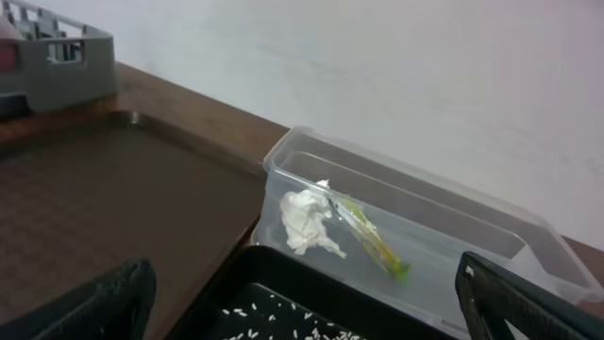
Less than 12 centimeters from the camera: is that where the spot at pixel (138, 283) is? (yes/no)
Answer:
Yes
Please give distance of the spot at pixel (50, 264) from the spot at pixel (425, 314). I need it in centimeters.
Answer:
34.2 centimeters
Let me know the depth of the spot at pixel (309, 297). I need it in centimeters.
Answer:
28.1 centimeters
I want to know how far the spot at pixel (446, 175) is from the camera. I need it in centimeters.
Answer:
58.1 centimeters
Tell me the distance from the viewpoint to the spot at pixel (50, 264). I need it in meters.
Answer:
0.251 meters
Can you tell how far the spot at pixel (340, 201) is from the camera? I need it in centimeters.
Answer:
28.7 centimeters
